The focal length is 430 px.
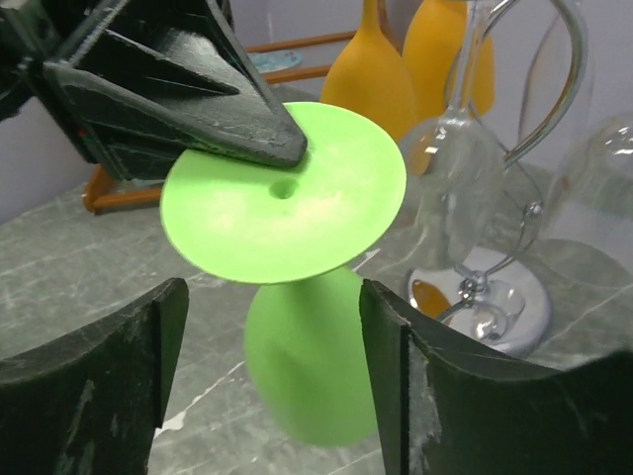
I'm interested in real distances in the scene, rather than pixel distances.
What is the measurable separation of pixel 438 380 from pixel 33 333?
1.818 ft

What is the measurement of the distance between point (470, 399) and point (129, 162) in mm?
152

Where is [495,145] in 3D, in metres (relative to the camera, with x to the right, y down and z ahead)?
(0.100, -0.051, 0.246)

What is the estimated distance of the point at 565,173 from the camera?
0.822ft

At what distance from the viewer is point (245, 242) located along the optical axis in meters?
0.122

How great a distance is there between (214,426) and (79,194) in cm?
50.5

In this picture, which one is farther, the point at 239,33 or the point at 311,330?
the point at 239,33

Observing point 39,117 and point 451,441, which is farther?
point 39,117

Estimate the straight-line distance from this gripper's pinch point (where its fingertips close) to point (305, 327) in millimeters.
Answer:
41

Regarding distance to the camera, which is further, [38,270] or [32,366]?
[38,270]

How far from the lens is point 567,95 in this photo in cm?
30.7

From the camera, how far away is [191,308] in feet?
1.620

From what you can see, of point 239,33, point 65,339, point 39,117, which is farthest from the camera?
point 239,33

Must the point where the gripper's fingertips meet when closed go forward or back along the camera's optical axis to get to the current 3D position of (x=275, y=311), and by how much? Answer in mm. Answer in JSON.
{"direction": "forward", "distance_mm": 41}

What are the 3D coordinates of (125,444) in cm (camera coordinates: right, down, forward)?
(-4.2, 4.5, 9.1)

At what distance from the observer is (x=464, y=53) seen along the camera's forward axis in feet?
0.699

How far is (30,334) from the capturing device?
1.593ft

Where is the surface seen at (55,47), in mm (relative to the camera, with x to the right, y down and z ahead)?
(-86, -63, 135)

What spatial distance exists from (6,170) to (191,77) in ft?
2.235

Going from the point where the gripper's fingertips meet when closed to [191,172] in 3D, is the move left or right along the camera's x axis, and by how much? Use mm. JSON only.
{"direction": "left", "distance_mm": 26}

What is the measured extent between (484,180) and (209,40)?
165mm

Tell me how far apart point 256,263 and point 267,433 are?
1.023ft

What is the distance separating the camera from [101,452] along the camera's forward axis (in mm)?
79

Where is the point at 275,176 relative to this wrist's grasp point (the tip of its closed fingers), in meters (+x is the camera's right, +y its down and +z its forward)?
(0.002, -0.038, -0.011)

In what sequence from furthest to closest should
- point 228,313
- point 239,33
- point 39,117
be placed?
1. point 239,33
2. point 39,117
3. point 228,313

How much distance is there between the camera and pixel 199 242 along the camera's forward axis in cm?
12.2

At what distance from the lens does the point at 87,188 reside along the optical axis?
639mm
